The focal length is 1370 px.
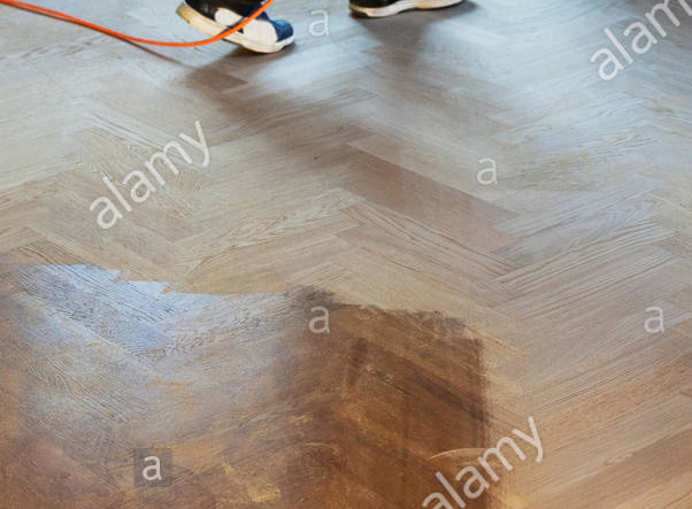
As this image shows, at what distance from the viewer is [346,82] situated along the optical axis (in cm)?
287

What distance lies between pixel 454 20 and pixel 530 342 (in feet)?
3.96

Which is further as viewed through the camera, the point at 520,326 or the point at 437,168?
the point at 437,168

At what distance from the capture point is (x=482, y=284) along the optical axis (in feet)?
7.42

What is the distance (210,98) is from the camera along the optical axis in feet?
9.22

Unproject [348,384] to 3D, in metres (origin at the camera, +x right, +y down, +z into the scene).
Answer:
(0.00, 0.19, 2.05)

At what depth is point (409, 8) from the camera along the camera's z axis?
3.16 metres

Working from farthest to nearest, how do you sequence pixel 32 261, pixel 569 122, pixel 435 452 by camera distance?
pixel 569 122
pixel 32 261
pixel 435 452

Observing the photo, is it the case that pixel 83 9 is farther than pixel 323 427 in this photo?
Yes

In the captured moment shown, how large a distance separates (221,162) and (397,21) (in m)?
0.73

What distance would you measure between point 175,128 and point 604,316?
965mm

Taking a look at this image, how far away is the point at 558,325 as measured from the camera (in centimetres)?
217

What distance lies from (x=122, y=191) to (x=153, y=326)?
420 mm

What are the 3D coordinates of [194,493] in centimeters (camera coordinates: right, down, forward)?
(-20, 32, 186)

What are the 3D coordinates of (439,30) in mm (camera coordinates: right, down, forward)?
(211, -505, 3085)

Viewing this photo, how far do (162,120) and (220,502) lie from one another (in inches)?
42.7

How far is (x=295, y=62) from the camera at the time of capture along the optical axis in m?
2.96

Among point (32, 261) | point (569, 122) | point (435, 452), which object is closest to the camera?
point (435, 452)

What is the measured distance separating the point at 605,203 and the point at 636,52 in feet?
2.09

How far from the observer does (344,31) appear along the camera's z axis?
3.09 m

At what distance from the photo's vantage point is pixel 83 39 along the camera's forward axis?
303 cm

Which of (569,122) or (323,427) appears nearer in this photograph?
(323,427)

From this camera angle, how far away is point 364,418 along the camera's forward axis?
6.51 ft
